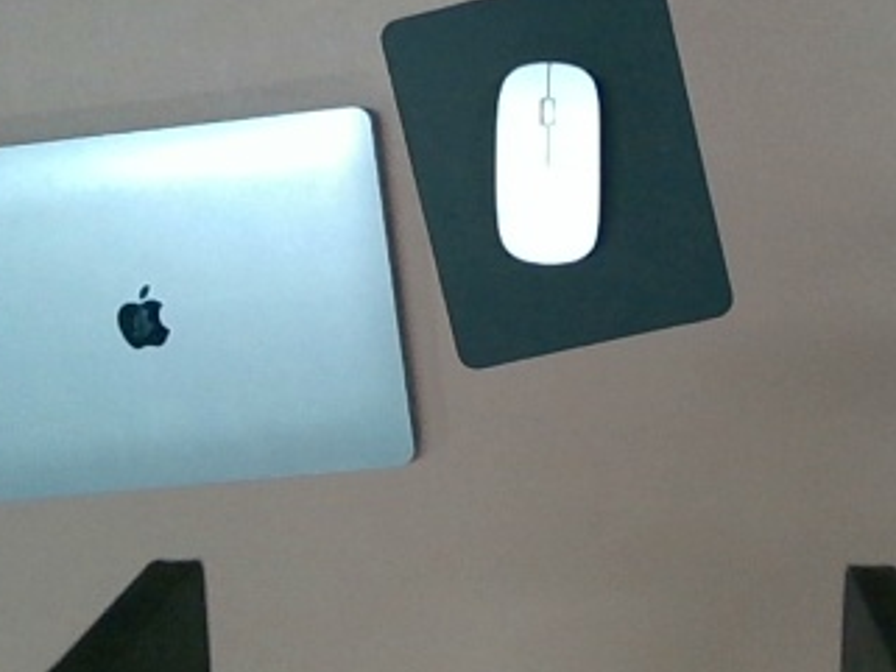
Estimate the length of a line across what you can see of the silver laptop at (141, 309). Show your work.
Physical size: about 21.0 cm
Edge pixels: (121, 133), (161, 482)
Size in the image = sqrt((161 - 121)^2 + (482 - 133)^2) = 351 px
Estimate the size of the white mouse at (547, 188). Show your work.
Physical size: about 11.3 cm
Edge pixels: (547, 62), (547, 263)
Size in the image = 263 - 62 = 201 px
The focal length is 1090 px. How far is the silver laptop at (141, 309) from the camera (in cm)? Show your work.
Distance = focal length * physical size / size in the image = 1090 * 21.0 / 351 = 65.2 cm
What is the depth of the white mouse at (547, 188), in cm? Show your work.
Distance = focal length * physical size / size in the image = 1090 * 11.3 / 201 = 61.3 cm
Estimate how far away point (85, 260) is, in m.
0.634
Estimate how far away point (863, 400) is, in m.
0.631
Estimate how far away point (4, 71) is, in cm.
63.2
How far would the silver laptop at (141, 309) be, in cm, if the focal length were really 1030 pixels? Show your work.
Distance = focal length * physical size / size in the image = 1030 * 21.0 / 351 = 61.6 cm
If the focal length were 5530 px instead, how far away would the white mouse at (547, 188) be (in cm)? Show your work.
Distance = focal length * physical size / size in the image = 5530 * 11.3 / 201 = 310.9 cm
